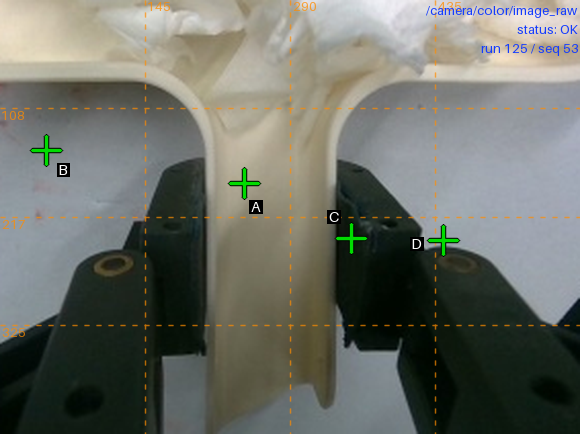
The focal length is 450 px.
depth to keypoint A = 88 millimetres.
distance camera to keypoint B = 98 millimetres.
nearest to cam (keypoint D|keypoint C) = Keypoint C.
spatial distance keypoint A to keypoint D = 59 millimetres.
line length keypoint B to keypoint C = 74 millimetres.
